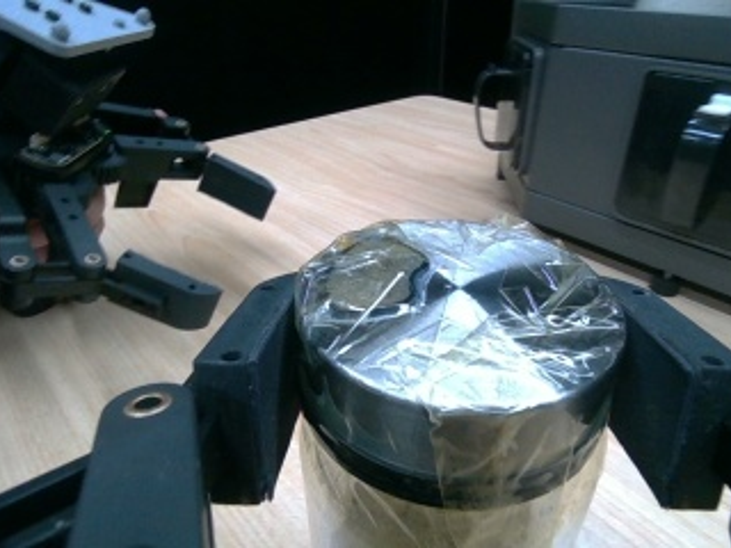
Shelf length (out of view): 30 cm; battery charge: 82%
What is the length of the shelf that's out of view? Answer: The out-of-view shelf is 30 cm long.
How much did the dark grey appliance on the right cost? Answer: Can't tell from the photo
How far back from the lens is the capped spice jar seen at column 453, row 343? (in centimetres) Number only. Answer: 7.3
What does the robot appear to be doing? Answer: Gripping a jar by its lid
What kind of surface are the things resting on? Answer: A light wood-grain tabletop
